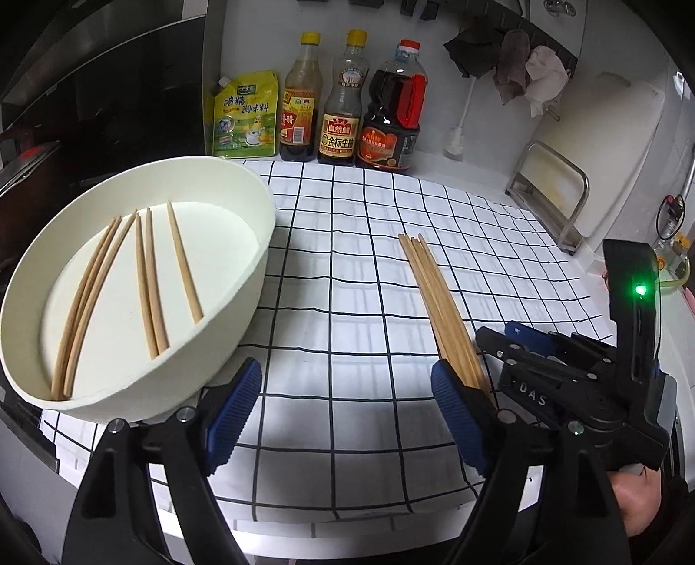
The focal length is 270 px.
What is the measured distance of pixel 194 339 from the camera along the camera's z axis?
107 mm

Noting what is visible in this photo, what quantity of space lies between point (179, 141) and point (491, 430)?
561 mm

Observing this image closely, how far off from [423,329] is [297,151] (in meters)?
0.374

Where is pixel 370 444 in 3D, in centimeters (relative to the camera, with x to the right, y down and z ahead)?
(1.6, 10.2, 15.7)

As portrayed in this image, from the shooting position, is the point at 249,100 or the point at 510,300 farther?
the point at 249,100

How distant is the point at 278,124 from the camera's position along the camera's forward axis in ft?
1.384

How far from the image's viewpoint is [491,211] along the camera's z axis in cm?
40.8

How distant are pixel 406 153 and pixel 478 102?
22.7 centimetres

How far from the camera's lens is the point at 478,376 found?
20.1 centimetres

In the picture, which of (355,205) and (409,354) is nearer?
(409,354)

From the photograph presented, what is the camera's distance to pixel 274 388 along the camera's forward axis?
0.572 feet

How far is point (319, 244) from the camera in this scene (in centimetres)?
28.7

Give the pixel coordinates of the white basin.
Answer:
[243, 304]

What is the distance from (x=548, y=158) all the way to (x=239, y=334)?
0.628 metres

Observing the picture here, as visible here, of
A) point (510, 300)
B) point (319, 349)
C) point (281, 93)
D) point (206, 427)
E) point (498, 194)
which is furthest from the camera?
point (498, 194)

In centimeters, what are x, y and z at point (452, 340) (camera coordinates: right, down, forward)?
(9.5, 4.3, 22.4)

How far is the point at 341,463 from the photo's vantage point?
143 millimetres

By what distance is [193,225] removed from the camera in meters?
0.243

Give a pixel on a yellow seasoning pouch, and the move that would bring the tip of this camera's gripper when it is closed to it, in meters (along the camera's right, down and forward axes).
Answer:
[245, 114], offset (-0.190, -0.365, 0.260)
